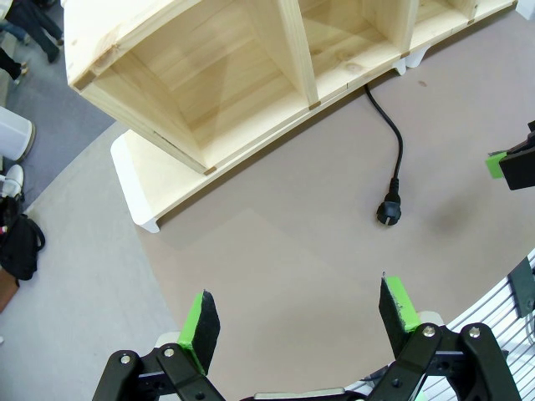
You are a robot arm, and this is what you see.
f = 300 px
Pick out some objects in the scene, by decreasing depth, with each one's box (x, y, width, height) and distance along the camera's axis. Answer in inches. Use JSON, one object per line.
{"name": "white shoe", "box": [1, 165, 23, 32], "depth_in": 72.4}
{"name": "white trash bin", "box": [0, 107, 34, 53], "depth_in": 70.6}
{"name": "black backpack", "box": [0, 197, 45, 84], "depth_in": 63.7}
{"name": "wooden shelf unit", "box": [64, 0, 451, 231], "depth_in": 19.4}
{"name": "black power plug", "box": [376, 178, 25, 48], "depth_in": 16.0}

